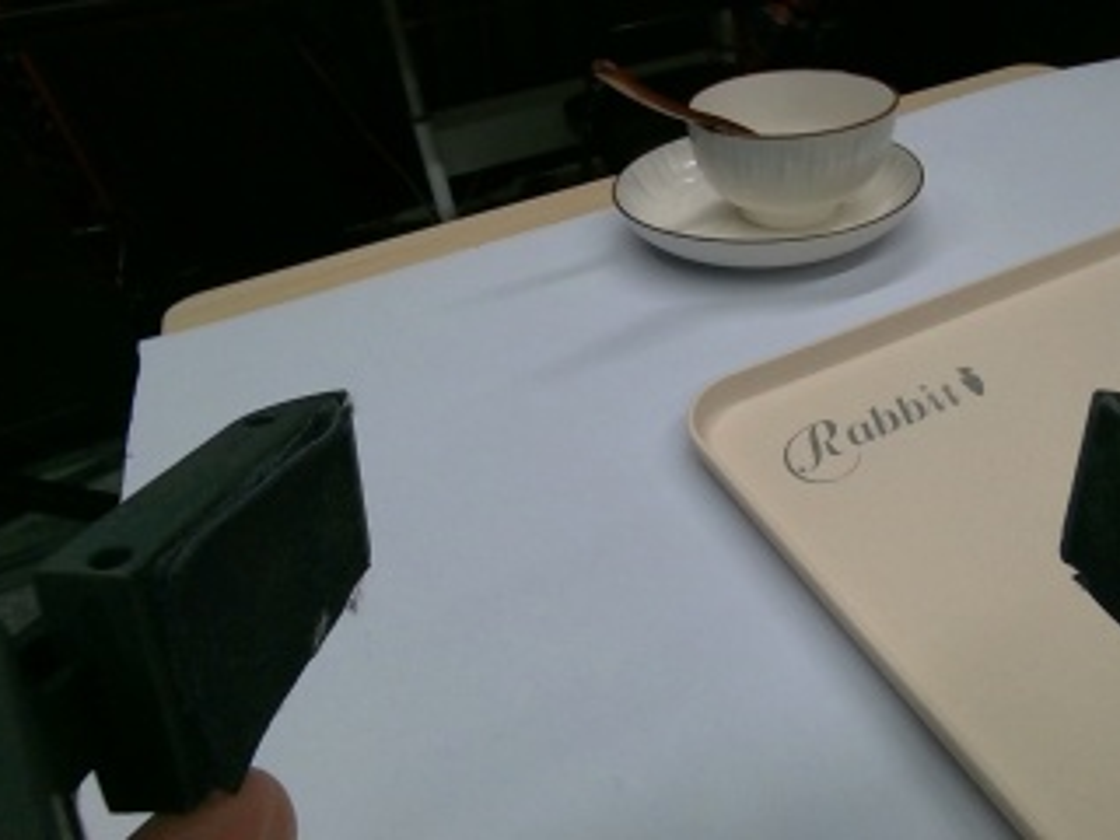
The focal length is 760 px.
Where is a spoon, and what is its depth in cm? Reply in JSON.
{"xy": [631, 85], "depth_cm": 34.2}
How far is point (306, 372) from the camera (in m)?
0.383
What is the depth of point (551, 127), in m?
1.753
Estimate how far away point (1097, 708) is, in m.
0.208
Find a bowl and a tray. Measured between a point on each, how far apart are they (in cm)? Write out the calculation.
Bowl: at (789, 173), depth ≈ 39.3 cm
Tray: at (890, 442), depth ≈ 30.0 cm
Difference in the image plane ≈ 13.9 cm
Depth difference = 39.3 − 30.0 = 9.3 cm
Total distance = √(difference in the image plane² + depth difference²) = √(13.9² + 9.3²) = 16.7 cm
